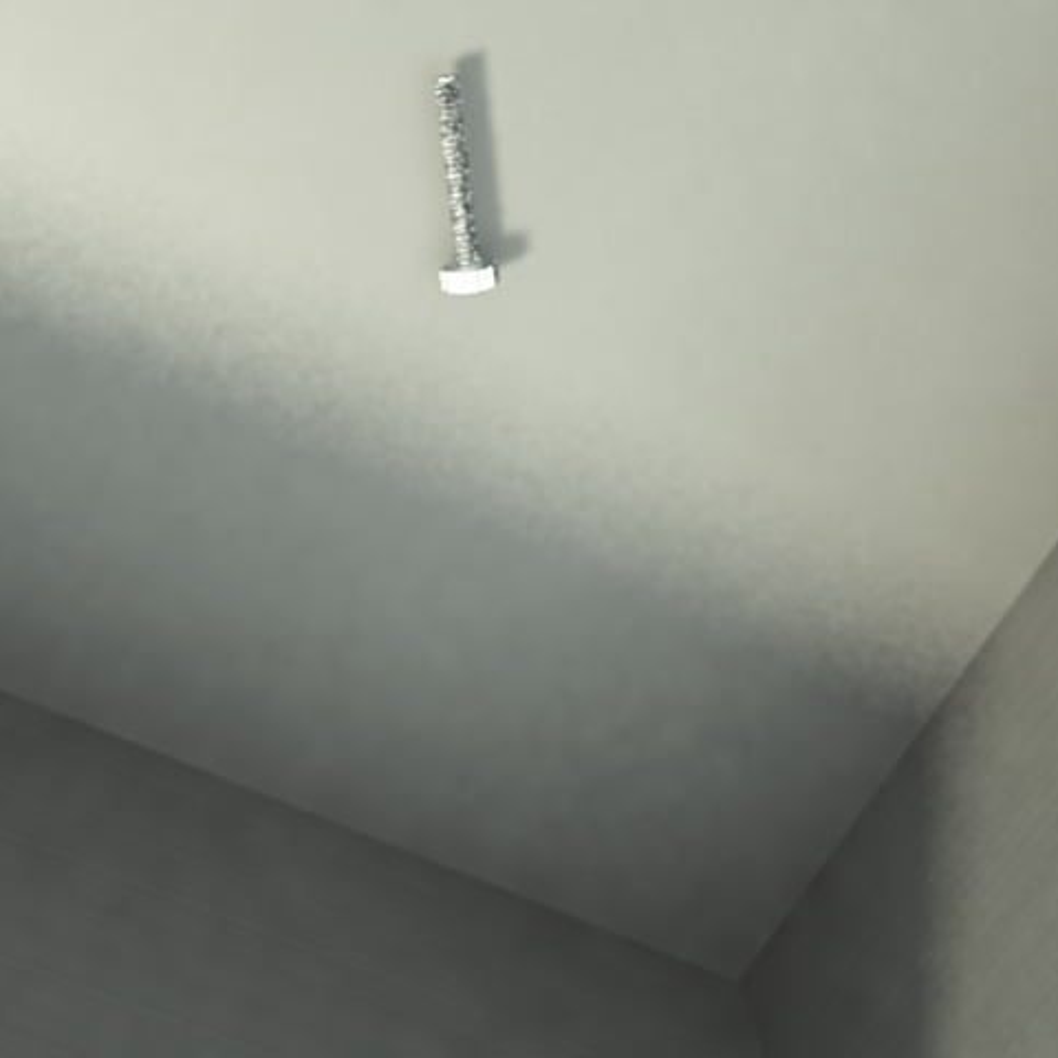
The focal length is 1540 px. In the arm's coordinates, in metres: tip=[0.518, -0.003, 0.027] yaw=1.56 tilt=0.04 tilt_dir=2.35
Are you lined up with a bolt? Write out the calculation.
Bolt: pixel (459, 197)
Where the gripper would land: (436, 256)
Error right in the picture ≈ 0.002 m
Error up in the picture ≈ 0.009 m
Picture right, in the arm's axes = (cos(yaw), sin(yaw)) = (cos(1.56), sin(1.56)) = (0.011, 1.000)
Picture up, in the arm's axes = (-sin(yaw), cos(yaw)) = (-1.000, 0.011)
Move = error right * picture right + error up * picture up = 0.002 * (0.011, 1.000) + 0.009 * (-1.000, 0.011) = (-0.009, 0.002) m
Target = tip + move = (0.518, -0.003) + (-0.009, 0.002) = (0.509, -0.001) m
Distance to move = sqrt((-0.009)^2 + 0.002^2) = 0.009 m
Lined up (within 0.02 m)? 0.009 < 0.02, so yes
